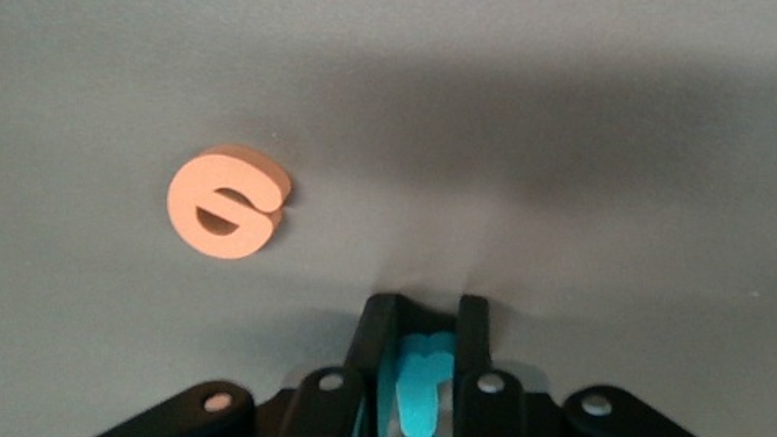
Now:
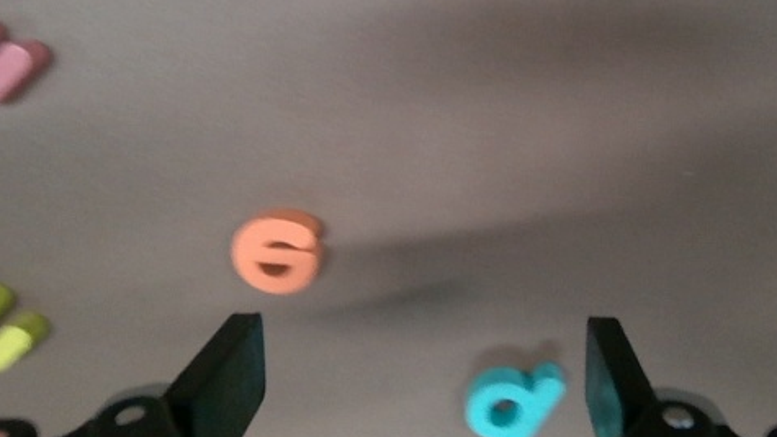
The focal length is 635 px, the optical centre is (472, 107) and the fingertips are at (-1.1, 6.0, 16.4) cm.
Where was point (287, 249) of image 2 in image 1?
[241, 203]
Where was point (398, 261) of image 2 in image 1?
[368, 251]
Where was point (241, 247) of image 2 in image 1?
[186, 184]
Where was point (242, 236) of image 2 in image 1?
[194, 170]
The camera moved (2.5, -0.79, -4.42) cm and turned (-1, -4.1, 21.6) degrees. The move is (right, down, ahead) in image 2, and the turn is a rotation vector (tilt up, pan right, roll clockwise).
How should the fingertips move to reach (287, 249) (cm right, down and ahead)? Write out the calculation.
Same point in image 1: (241, 203)
Lens distortion: small
Without the rotation = (241, 203) rotated by (1, 4.1, -21.6) degrees = (339, 258)
Parallax in x = 339 − 287 = 52 px
Pixels from centre = 339 − 472 = -133 px
Depth = (focal length × move right − pixels from centre × move ahead) / parallax = (635 × 2.5 − (-133) × (-4.42)) / 52 = (1587.5 − 587.86) / 52 = 999.64 / 52 = 19.2 cm
Right of the camera = (x − centre x) × depth / focal length = (287 − 472) × 19.2 / 635 = -5.6 cm
Down from the camera = (y − centre y) × depth / focal length = (249 − 107) × 19.2 / 635 = 4.3 cm
Offset = (right, down, depth) − fingertips = (-5.6, 4.3, 19.2) − (-1.1, 6.0, 16.4) = (-4.5, -1.7, 2.8) cm
If I closed now, would that point be between the fingertips? no
